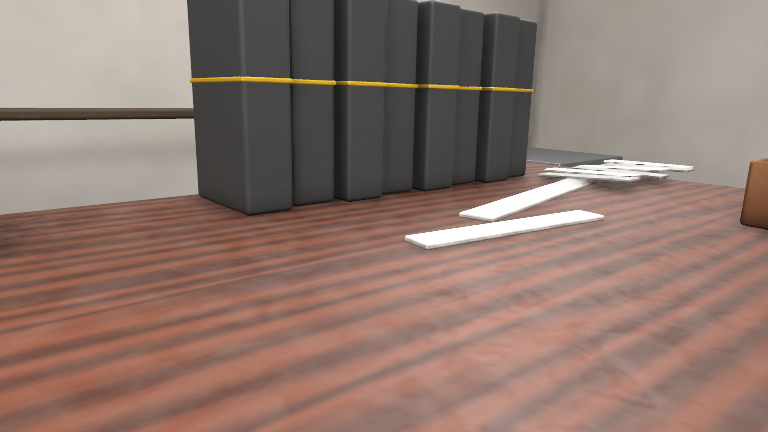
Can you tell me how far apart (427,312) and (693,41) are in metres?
2.523

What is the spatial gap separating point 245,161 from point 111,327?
40.4cm

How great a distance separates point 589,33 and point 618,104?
411 millimetres

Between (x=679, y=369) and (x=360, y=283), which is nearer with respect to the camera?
(x=679, y=369)

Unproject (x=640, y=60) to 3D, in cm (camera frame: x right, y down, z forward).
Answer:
(125.8, -76.2, 257.3)

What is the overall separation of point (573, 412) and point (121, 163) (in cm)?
168.6

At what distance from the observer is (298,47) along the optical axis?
824 mm

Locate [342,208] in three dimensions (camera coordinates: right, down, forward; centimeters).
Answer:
(-6.9, -1.3, 87.7)

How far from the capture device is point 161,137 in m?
1.742

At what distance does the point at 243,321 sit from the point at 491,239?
0.377 metres

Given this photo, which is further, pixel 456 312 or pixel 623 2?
pixel 623 2

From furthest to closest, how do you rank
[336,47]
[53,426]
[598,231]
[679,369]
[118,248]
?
[336,47], [598,231], [118,248], [679,369], [53,426]

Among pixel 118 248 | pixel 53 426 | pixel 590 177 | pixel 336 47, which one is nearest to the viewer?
pixel 53 426

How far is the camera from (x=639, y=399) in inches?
13.01

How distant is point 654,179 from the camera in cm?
127.6

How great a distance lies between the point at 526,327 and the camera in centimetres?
43.2

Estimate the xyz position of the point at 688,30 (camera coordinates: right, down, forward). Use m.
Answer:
(1.391, -0.847, 2.396)

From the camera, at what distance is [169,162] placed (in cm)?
177.3

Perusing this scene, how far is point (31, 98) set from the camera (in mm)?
1493

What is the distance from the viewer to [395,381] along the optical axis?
13.62 inches

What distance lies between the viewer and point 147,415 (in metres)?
0.304

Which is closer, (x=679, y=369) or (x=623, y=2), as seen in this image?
(x=679, y=369)

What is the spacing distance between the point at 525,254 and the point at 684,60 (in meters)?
2.295
